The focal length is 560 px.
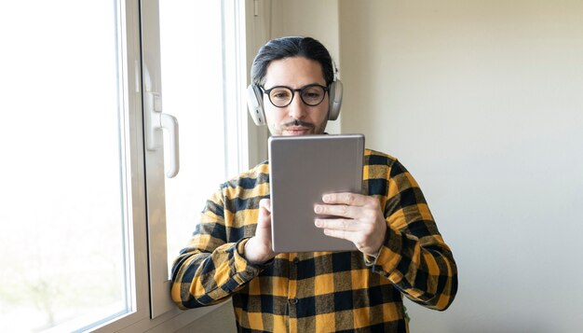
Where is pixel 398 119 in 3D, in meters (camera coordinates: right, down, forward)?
(0.41, -0.18, 2.18)

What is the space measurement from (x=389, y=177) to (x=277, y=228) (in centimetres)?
38

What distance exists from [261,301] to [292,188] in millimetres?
386

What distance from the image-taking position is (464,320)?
6.97 ft

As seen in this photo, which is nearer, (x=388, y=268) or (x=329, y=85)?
(x=388, y=268)

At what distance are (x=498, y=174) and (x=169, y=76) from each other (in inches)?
50.2

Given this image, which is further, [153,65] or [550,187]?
[550,187]

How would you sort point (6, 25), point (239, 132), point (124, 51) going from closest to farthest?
point (6, 25) < point (124, 51) < point (239, 132)

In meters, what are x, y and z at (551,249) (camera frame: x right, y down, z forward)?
(0.93, 0.30, 2.01)

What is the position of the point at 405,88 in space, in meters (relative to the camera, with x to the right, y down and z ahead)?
(0.44, -0.30, 2.17)

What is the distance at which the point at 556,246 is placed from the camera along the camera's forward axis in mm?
2008

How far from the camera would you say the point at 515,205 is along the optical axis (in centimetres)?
205

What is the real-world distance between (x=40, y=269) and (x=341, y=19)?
5.26 feet

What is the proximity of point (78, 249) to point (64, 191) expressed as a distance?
12 centimetres

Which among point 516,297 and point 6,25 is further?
point 516,297

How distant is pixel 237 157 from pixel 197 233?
0.59 metres

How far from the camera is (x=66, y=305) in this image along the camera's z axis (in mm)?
1054

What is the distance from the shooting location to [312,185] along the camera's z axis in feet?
3.12

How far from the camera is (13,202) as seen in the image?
0.91m

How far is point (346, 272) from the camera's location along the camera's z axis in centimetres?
121

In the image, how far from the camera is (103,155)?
116 cm

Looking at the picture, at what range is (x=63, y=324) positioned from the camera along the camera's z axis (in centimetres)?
104

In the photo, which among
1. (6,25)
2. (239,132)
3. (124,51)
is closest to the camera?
(6,25)
